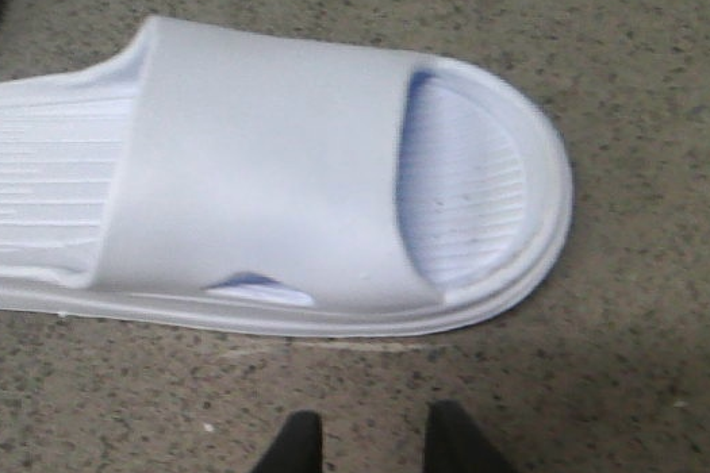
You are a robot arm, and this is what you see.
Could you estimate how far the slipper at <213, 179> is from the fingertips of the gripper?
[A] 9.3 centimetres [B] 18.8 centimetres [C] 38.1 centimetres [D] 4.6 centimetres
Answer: [A]
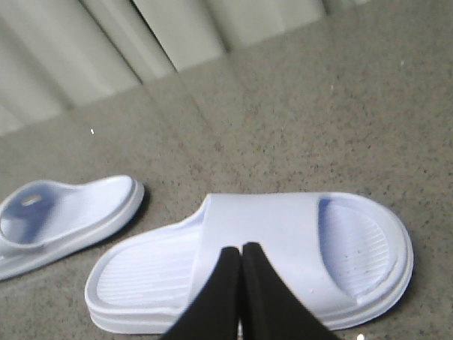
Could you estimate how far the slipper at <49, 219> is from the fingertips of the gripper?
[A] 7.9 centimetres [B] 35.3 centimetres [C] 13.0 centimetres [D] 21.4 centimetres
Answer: [B]
